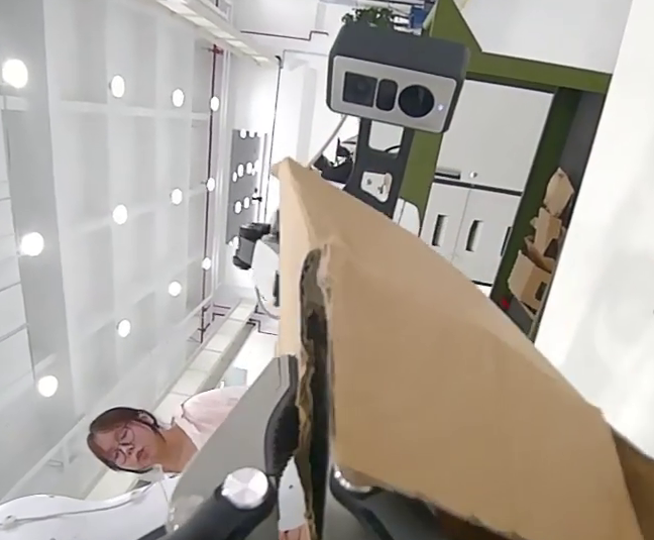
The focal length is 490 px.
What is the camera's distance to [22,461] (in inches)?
169.93

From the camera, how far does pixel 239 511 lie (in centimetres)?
7.6

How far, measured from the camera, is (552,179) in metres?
1.08

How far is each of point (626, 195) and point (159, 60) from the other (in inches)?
268.37

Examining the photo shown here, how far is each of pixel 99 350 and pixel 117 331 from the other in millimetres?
361

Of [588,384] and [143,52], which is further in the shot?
[143,52]

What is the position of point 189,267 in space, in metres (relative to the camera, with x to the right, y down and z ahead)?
(-2.036, -0.015, 7.040)

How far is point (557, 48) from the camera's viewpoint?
88.14 inches

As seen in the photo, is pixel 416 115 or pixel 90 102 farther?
pixel 90 102

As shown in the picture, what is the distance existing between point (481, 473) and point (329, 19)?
720.7cm

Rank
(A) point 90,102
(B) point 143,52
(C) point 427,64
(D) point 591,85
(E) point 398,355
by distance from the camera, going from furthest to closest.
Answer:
1. (B) point 143,52
2. (A) point 90,102
3. (D) point 591,85
4. (C) point 427,64
5. (E) point 398,355

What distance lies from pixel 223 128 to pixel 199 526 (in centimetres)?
777.2

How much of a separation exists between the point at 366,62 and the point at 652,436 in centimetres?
33.0

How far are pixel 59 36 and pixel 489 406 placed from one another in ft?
18.77

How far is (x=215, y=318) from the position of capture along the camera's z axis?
7.16m

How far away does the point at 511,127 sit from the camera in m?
1.49

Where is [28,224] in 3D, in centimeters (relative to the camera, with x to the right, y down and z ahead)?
(-288.7, -43.9, 464.7)

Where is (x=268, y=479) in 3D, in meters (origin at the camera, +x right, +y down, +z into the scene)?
(-0.011, 0.038, 0.082)

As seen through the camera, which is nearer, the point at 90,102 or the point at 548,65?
the point at 548,65

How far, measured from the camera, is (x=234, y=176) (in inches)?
291.29

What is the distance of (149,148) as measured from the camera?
6186mm

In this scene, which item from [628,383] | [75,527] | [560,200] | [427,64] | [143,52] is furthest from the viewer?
[143,52]

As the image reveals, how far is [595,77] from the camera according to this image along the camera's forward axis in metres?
0.77
